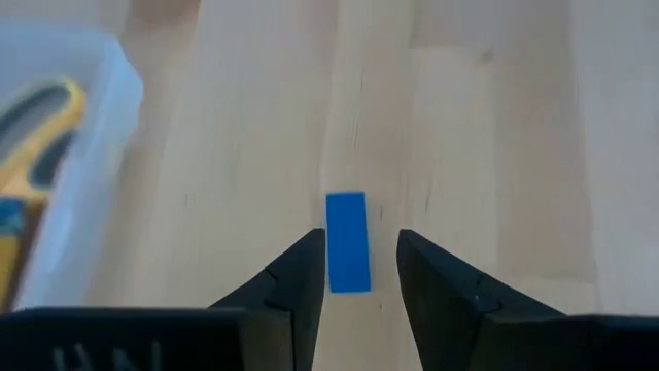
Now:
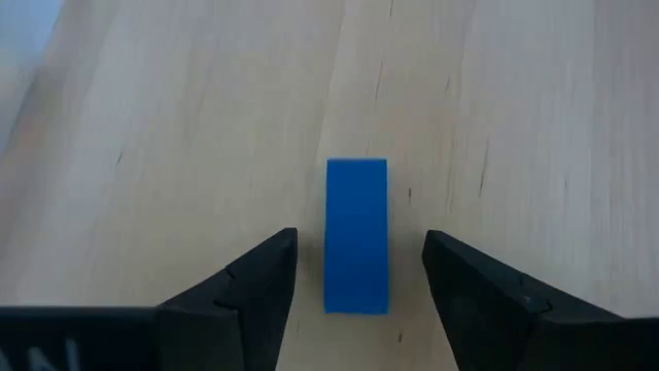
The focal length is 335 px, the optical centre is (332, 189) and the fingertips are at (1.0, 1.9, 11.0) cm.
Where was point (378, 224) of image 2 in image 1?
[361, 237]
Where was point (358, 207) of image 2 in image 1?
[348, 226]
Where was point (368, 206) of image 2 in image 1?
[354, 225]
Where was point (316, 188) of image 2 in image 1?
[319, 214]
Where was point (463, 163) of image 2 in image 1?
[414, 193]
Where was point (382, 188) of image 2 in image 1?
[362, 212]
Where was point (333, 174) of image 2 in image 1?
[330, 204]
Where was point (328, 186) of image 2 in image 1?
[328, 212]
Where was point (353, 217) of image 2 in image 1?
[345, 233]
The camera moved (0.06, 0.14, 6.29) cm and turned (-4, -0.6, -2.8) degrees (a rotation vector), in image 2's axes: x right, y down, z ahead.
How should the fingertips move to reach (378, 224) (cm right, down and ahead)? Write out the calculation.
Match in image 1: (361, 237)
Lens distortion: small, but the parallax is too slight for a reliable depth
Depth by eye ~ 10.5 cm
Right of the camera = (x - centre x) * depth / focal length = (378 - 332) * 10.5 / 335 = 1.4 cm
Down from the camera = (y - centre y) * depth / focal length = (224 - 189) * 10.5 / 335 = 1.1 cm
Offset = (right, down, depth) - fingertips = (1.4, 1.1, 10.5) - (1.0, 1.9, 11.0) = (0.4, -0.8, -0.5) cm
Would the fingertips close on that exact spot? yes
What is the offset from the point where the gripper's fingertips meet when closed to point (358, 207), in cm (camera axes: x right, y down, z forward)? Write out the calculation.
Match in image 1: (348, 226)
Lens distortion: small
With the camera's turn undone = (348, 226) rotated by (4, 0.6, 2.8) degrees = (350, 203)
Shift in x = 350 - 358 = -8 px, too small to triangulate
Depth by eye ~ 10.6 cm
Right of the camera = (x - centre x) * depth / focal length = (358 - 332) * 10.6 / 335 = 0.8 cm
Down from the camera = (y - centre y) * depth / focal length = (207 - 189) * 10.6 / 335 = 0.6 cm
Offset = (right, down, depth) - fingertips = (0.8, 0.6, 10.6) - (1.0, 1.9, 11.0) = (-0.2, -1.3, -0.4) cm
Would the fingertips close on that exact spot? maybe
